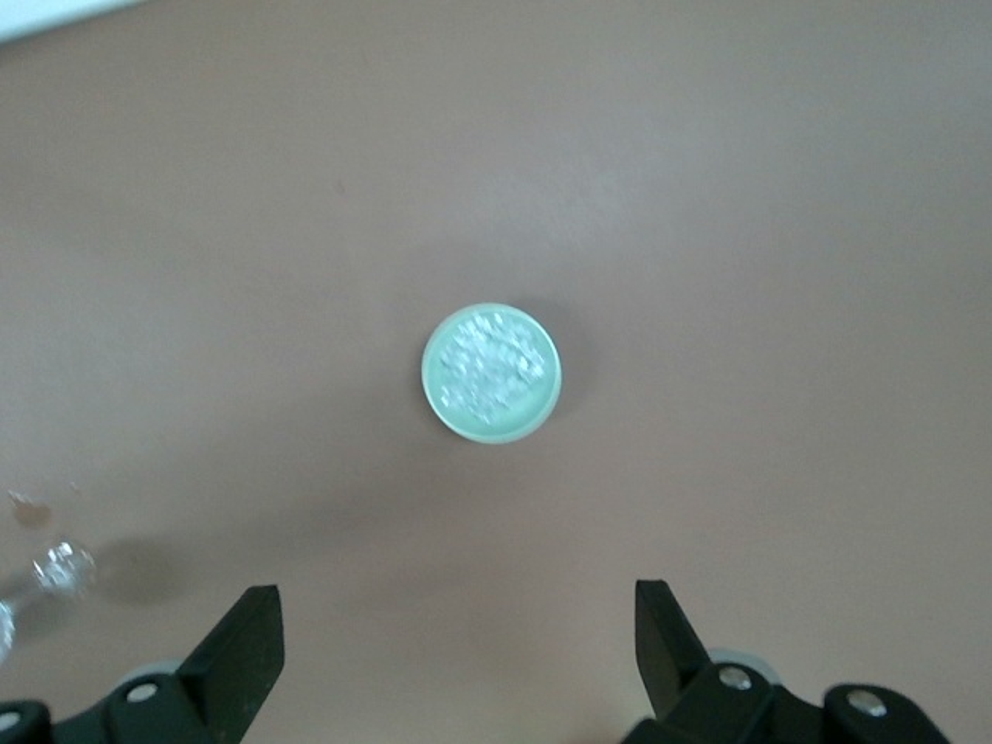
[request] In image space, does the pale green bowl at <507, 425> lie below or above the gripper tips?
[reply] Above.
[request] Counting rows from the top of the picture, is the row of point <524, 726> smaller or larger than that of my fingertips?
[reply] Larger.
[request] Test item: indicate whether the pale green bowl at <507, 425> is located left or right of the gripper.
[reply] right
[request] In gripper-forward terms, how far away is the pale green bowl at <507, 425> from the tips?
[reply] 0.442 m forward.
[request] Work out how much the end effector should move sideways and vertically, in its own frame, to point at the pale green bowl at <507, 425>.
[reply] 0.023 m right, then 0.043 m down.
